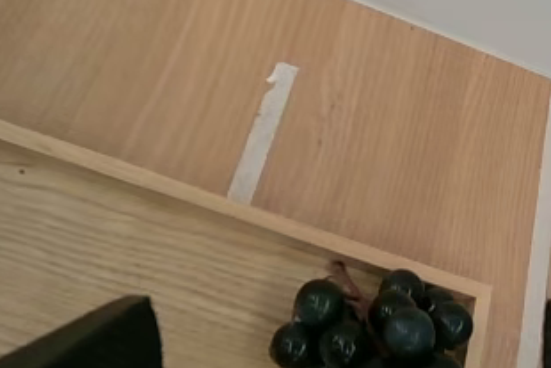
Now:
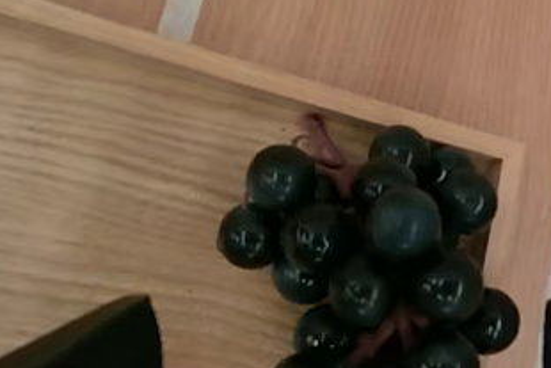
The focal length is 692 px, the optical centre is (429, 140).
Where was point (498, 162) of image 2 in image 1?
[473, 300]
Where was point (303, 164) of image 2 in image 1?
[335, 293]
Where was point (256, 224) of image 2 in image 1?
[301, 336]
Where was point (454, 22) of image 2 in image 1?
[439, 197]
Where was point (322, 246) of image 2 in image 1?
[350, 349]
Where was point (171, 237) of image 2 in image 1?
[231, 349]
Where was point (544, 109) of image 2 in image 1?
[507, 263]
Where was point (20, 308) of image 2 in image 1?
out of view
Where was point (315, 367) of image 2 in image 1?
out of view
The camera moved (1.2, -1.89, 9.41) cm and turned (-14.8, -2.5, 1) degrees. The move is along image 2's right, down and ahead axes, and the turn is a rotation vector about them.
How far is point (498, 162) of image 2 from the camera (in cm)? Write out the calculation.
In image 1: (473, 300)
Lens distortion: small
Corrected for the turn = (473, 300) rotated by (14.8, 2.5, -1) degrees = (503, 118)
Shift in y = 118 - 162 = -44 px
Pixels from centre = 118 - 140 = -22 px
Depth = (focal length × move down - pixels from centre × move ahead) / shift = (692 × (-1.89) - (-22) × 9.41) / (-44) = (-1307.88 - (-207.02)) / (-44) = -1100.86 / (-44) = 25.0 cm
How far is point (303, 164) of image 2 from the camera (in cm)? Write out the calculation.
In image 1: (335, 293)
Lens distortion: small
Corrected for the turn = (335, 293) rotated by (14.8, 2.5, -1) degrees = (369, 113)
Shift in x = 369 - 303 = 66 px
Pixels from centre = 369 - 429 = -60 px
Depth = (focal length × move right - pixels from centre × move ahead) / shift = (692 × 1.2 - (-60) × 9.41) / 66 = (830.4 - (-564.6)) / 66 = 1395 / 66 = 21.1 cm
